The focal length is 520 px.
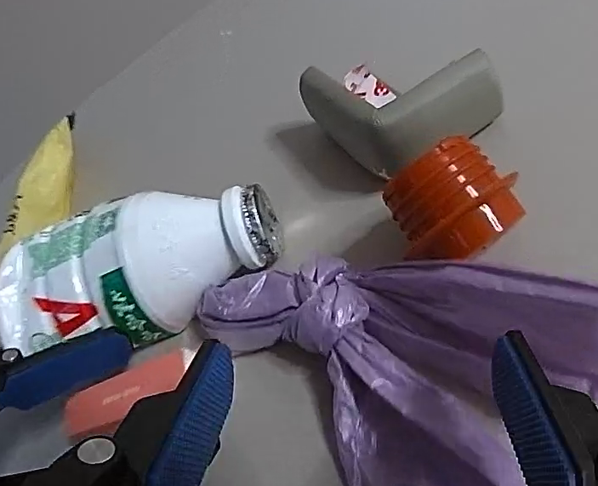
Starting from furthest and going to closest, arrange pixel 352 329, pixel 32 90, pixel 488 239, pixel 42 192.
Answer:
pixel 32 90
pixel 42 192
pixel 352 329
pixel 488 239

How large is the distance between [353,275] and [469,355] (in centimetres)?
5.1

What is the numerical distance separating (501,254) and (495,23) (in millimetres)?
128

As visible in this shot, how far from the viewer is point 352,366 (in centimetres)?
15.4

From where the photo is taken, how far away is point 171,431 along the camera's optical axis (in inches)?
3.45

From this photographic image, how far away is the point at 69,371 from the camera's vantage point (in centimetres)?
18.5

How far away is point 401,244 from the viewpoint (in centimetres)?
18.9

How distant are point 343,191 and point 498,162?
2.52 inches

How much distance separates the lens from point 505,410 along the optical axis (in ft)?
0.34

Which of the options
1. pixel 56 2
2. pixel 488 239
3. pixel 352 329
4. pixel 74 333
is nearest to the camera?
pixel 488 239

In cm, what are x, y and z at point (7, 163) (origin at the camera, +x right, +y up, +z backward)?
(-23.5, 5.9, -36.7)

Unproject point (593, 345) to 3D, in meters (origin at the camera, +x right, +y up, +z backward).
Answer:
(0.070, -0.026, -0.109)

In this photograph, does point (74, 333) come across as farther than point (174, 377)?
Yes

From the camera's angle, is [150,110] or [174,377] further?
[150,110]

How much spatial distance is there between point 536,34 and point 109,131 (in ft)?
0.87

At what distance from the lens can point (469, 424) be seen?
0.445ft

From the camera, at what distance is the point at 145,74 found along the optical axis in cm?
34.7

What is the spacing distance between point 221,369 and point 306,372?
0.07 m

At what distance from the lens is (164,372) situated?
184 mm

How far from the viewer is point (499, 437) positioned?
0.434 ft

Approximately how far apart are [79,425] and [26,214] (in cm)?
14.0

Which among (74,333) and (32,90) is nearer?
(74,333)

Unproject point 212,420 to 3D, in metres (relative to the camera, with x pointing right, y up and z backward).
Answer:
(-0.019, -0.038, -0.108)
